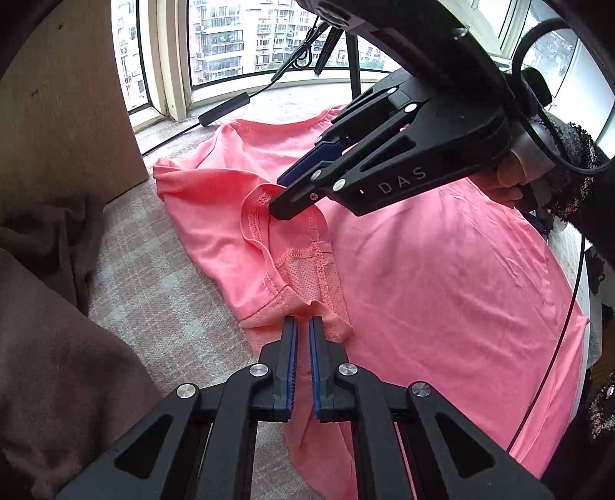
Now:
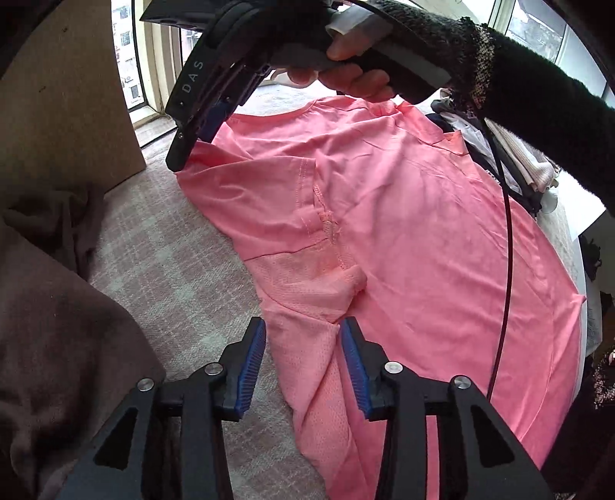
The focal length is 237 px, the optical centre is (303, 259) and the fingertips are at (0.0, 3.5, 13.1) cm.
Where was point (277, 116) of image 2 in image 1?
[290, 125]
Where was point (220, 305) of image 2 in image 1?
[232, 344]
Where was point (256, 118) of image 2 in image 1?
[268, 126]
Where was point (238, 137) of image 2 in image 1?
[249, 148]
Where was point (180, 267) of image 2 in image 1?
[188, 300]
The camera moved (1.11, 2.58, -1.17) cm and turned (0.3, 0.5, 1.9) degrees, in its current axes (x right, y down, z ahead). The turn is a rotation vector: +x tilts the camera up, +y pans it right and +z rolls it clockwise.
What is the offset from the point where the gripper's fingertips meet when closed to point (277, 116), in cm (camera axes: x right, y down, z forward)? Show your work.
Same point in image 1: (290, 125)
Lens distortion: too large to triangulate
Depth by eye ≈ 26.6 cm
Right of the camera ≈ -3.4 cm
Down from the camera ≈ -18.6 cm
From the fingertips = (right, down, depth) − fingertips = (-3.4, -18.6, 26.6) − (0.0, 3.5, 13.1) = (-3.4, -22.1, 13.5) cm
Between the fingers? no
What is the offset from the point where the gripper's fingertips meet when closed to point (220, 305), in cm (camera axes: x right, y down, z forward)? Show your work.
Same point in image 1: (232, 344)
Lens distortion: too large to triangulate
Depth by eye ≈ 15.1 cm
Right of the camera ≈ -5.6 cm
Down from the camera ≈ 3.1 cm
From the fingertips = (right, down, depth) − fingertips = (-5.6, 3.1, 15.1) − (0.0, 3.5, 13.1) = (-5.6, -0.4, 2.0) cm
Between the fingers? no
